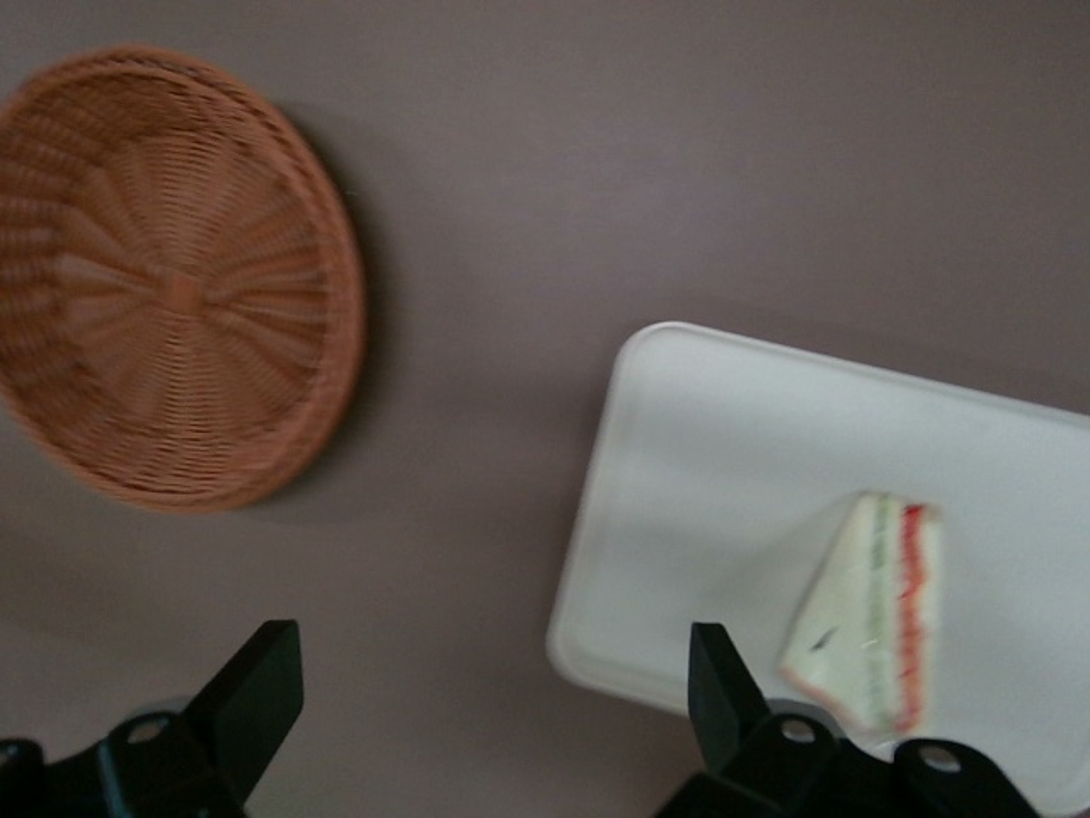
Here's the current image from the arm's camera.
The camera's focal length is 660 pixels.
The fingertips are 28.6 cm off the table.
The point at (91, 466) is 4.5 cm above the table.
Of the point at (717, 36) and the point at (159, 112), the point at (717, 36) is lower.
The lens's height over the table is 43.2 cm.
